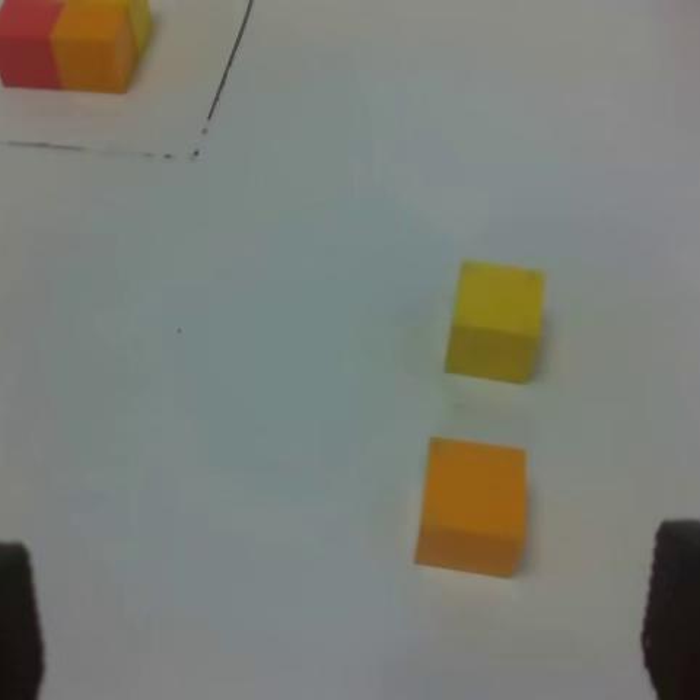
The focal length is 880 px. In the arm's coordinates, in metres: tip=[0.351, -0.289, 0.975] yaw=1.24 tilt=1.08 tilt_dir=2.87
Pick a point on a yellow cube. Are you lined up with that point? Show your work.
Yellow cube: at (498, 312)
Going straight down, the gripper lands: below the picture
Error right in the picture ≈ 0.069 m
Error up in the picture ≈ 0.223 m
Picture right, in the arm's axes = (cos(yaw), sin(yaw)) = (cos(1.24), sin(1.24)) = (0.325, 0.946)
Picture up, in the arm's axes = (-sin(yaw), cos(yaw)) = (-0.946, 0.325)
Move = error right * picture right + error up * picture up = 0.069 * (0.325, 0.946) + 0.223 * (-0.946, 0.325) = (-0.189, 0.138) m
Goal = tip + move = (0.351, -0.289) + (-0.189, 0.138) = (0.162, -0.151) m
Length of the move = sqrt((-0.189)^2 + 0.138^2) = 0.234 m
Lined up (within 0.02 m)? 0.234 >= 0.02, so no
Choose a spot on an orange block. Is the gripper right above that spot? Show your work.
Orange block: at (471, 531)
Going straight down, the gripper lands: below the picture
Error right in the picture ≈ 0.044 m
Error up in the picture ≈ 0.112 m
Picture right, in the arm's axes = (cos(yaw), sin(yaw)) = (cos(1.24), sin(1.24)) = (0.325, 0.946)
Picture up, in the arm's axes = (-sin(yaw), cos(yaw)) = (-0.946, 0.325)
Move = error right * picture right + error up * picture up = 0.044 * (0.325, 0.946) + 0.112 * (-0.946, 0.325) = (-0.092, 0.078) m
Goal = tip + move = (0.351, -0.289) + (-0.092, 0.078) = (0.259, -0.211) m
Length of the move = sqrt((-0.092)^2 + 0.078^2) = 0.121 m
Lined up (within 0.02 m)? 0.121 >= 0.02, so no
